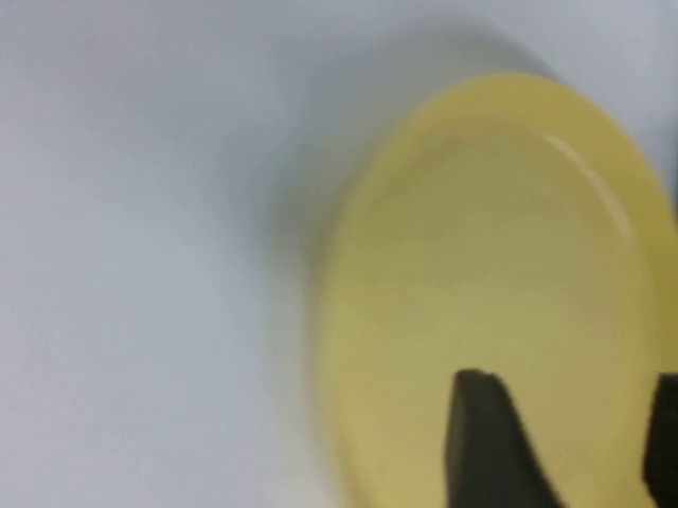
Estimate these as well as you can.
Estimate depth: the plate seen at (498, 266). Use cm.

23.8

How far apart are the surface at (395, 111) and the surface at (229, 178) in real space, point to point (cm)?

6.8

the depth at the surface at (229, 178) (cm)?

18.0

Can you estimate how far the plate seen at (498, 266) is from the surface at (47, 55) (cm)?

16.1

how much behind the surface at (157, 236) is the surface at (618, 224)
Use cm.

11.1

